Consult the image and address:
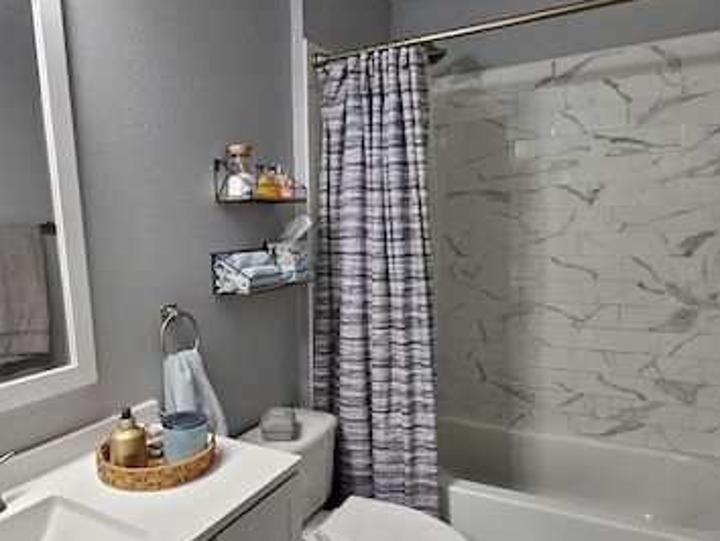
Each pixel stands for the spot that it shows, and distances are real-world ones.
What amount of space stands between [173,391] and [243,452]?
0.96 ft

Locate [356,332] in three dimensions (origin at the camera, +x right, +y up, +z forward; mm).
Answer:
(-24, -248, 2077)

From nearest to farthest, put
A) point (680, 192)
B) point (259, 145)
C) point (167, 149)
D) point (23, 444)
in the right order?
point (23, 444)
point (167, 149)
point (259, 145)
point (680, 192)

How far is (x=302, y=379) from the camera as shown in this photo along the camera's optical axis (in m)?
2.18

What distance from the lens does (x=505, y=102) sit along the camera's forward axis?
2.63m

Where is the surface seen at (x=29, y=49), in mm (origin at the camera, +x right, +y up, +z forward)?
(-741, 486, 1185)

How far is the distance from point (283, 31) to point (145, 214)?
0.98 m

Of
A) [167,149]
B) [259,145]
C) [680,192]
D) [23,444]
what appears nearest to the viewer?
[23,444]

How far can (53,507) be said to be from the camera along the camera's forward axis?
107 cm

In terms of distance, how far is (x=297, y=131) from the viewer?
214cm

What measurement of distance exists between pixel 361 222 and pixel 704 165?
1.40 m

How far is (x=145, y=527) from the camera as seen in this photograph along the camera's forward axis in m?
0.99

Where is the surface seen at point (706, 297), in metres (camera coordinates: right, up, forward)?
(1.39, -0.13, 2.35)

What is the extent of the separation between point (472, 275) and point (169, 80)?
1.71m

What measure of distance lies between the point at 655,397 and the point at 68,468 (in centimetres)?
233

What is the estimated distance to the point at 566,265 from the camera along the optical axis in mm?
2565

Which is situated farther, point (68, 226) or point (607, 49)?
point (607, 49)

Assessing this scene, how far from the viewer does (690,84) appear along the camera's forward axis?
2346 millimetres

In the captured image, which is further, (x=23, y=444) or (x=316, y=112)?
(x=316, y=112)

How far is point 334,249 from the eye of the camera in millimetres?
2118

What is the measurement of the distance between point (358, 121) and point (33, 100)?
3.79 ft

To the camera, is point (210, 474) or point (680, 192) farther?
point (680, 192)

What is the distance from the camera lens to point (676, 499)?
7.70ft
